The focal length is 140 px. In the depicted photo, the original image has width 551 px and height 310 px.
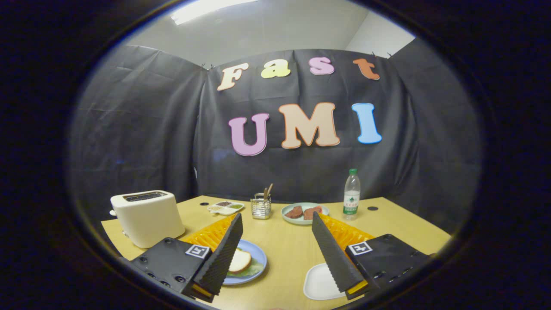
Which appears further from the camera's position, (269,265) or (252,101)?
(252,101)

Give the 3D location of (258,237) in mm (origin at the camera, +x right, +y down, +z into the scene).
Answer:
(-73, 302, 409)

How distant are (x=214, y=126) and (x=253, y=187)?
661mm

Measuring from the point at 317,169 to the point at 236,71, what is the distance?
48.84 inches

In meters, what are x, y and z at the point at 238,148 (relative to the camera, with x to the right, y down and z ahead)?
(-0.305, -0.098, 1.007)

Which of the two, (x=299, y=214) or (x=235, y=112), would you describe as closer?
(x=299, y=214)

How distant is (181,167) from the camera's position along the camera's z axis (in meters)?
0.90

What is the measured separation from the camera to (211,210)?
0.60 metres

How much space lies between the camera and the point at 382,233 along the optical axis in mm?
320

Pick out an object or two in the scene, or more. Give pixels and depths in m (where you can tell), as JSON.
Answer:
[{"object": "wooden table", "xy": [288, 254], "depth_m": 0.313}, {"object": "metal holder", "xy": [261, 207], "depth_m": 0.578}, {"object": "water bottle", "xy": [351, 191]}, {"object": "small sauce dish", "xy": [225, 207], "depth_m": 0.657}]

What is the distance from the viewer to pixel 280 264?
0.27m

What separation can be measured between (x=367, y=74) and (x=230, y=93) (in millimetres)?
1178

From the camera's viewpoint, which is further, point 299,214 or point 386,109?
point 386,109

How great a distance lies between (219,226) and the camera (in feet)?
0.35

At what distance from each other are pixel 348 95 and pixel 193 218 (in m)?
1.24

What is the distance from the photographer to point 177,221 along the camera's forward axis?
32.5 cm

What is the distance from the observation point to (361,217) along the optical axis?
479mm

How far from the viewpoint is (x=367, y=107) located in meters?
0.78
